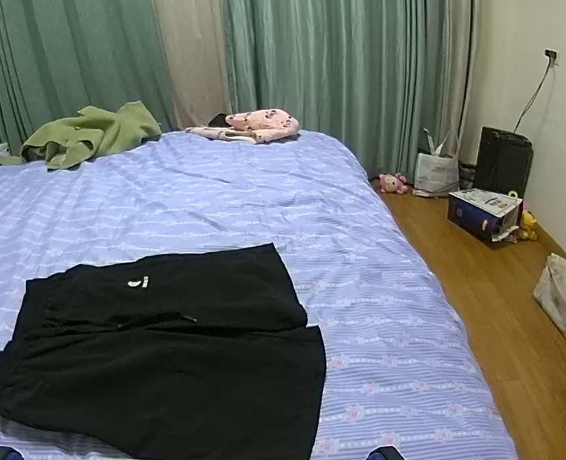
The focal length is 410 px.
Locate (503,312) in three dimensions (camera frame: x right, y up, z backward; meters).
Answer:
(0.990, -0.293, -1.599)

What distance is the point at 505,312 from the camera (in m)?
1.592

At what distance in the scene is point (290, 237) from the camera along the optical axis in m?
0.922

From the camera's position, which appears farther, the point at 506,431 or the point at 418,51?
the point at 418,51

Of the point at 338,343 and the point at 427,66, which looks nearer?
the point at 338,343

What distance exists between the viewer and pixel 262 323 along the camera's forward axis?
0.637 meters

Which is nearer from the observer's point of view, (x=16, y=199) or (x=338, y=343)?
(x=338, y=343)

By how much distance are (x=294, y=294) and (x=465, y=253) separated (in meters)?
1.569

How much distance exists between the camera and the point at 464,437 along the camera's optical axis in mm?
492

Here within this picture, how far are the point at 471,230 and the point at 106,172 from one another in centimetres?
186.2

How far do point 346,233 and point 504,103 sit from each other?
2156mm

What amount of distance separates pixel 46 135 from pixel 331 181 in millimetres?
1149

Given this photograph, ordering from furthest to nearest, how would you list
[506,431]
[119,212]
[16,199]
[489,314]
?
[489,314] > [16,199] > [119,212] > [506,431]

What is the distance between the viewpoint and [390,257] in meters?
0.898

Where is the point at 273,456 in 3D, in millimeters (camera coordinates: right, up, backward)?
(-3, -268, -438)

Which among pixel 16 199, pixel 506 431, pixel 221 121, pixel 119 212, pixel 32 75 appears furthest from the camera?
pixel 32 75

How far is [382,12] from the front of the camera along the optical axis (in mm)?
2214

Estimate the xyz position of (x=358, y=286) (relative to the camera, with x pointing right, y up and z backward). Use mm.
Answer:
(148, -104, -784)

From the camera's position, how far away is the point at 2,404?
0.442 meters

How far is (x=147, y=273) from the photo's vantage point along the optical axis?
0.759m

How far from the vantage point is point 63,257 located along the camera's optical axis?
2.639 feet

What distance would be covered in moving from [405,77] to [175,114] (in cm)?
142.9

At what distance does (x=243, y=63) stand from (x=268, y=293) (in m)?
1.935
